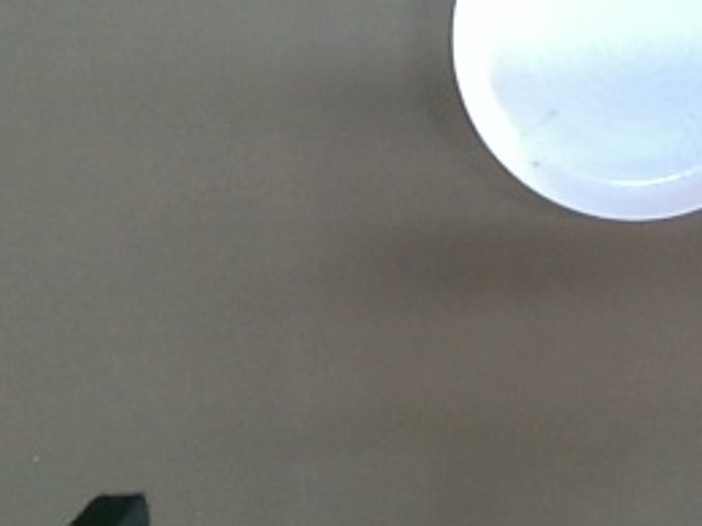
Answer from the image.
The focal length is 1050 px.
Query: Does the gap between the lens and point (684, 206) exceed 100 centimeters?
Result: No
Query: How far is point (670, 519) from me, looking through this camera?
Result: Approximately 58.9 centimeters.
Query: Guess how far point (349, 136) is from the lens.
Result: Depth: 54.1 centimeters.
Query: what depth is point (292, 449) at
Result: It's 60.4 centimeters away.
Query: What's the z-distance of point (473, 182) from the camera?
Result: About 54.0 centimeters from the camera.
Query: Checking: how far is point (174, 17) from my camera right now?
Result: I'd estimate 53.2 centimeters.
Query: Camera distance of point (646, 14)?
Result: The camera is 49.6 centimeters from point (646, 14).
